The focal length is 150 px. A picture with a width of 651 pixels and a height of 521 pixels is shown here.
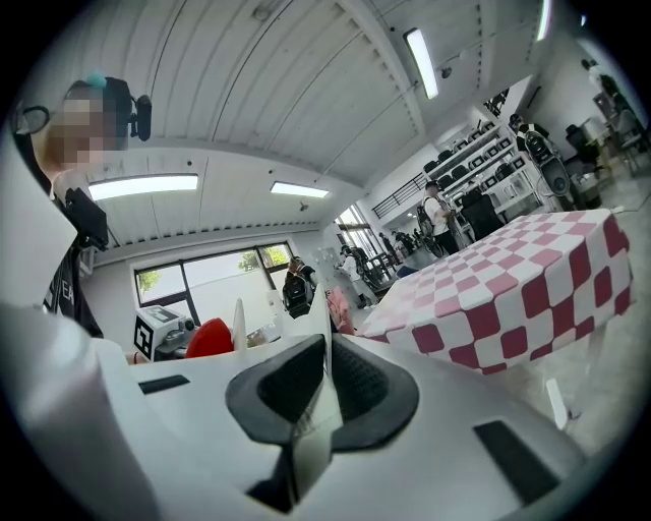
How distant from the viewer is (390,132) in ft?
7.782

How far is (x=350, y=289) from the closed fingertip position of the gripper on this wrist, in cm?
420.6

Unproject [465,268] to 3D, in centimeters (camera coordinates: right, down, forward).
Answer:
(51.1, 3.9, 45.3)

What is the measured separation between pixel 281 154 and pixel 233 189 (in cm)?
93.2

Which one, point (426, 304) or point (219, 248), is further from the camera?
point (219, 248)

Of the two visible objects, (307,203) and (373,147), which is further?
(307,203)

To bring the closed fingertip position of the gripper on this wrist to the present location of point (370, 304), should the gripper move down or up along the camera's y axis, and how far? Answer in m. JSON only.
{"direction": "down", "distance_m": 1.063}

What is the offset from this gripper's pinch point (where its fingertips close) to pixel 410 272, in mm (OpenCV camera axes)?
(660, 62, 1003)

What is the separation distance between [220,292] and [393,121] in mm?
4699

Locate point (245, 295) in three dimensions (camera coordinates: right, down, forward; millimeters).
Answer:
(-1777, 834, 3074)

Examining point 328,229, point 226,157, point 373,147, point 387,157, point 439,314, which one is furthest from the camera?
point 328,229

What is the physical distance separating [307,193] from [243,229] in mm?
1713

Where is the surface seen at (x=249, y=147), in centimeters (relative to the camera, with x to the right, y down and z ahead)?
(-99.1, -141.9, 159.5)

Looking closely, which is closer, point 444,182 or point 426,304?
point 426,304

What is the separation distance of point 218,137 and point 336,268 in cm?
359.5

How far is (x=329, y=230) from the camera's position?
5.229 meters

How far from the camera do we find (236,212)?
8.566ft

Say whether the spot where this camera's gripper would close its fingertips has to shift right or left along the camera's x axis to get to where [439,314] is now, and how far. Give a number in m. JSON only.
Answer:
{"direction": "right", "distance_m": 0.286}

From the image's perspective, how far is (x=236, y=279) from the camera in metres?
3.062

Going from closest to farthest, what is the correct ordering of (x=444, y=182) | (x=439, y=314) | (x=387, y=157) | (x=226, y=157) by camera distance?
(x=439, y=314) < (x=226, y=157) < (x=444, y=182) < (x=387, y=157)

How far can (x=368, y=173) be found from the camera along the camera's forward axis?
3.508 meters

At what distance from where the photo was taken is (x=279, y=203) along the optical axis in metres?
3.049

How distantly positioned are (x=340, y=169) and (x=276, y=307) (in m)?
3.062

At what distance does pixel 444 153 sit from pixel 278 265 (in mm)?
4441

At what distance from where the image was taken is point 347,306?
217.8 centimetres

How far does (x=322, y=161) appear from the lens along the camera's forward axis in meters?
2.501

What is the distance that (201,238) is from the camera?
2.483m
